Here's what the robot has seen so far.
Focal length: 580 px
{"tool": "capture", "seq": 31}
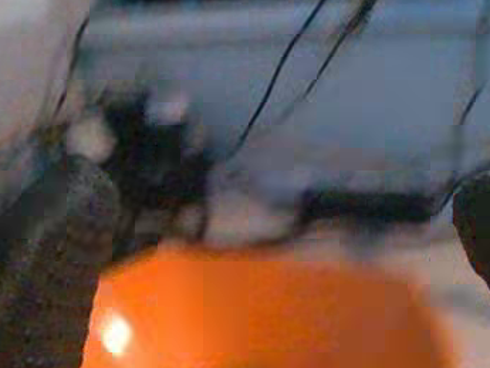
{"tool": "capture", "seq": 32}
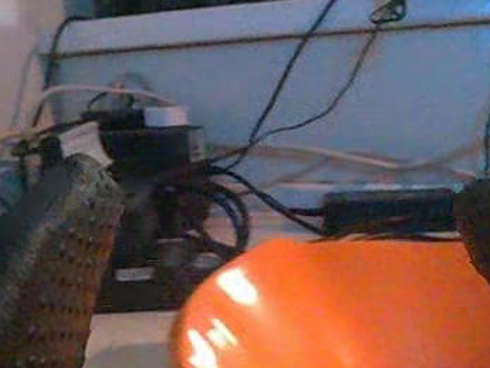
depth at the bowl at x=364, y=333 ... 28 centimetres
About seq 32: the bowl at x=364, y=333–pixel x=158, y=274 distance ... 17 centimetres
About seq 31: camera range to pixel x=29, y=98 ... 72 centimetres
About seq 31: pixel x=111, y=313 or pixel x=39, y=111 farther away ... Pixel x=39, y=111
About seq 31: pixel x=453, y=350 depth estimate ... 24 centimetres
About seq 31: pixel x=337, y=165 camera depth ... 64 centimetres
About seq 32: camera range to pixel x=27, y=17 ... 68 centimetres
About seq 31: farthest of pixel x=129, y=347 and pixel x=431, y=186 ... Pixel x=431, y=186
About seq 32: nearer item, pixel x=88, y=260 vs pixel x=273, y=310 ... Pixel x=88, y=260
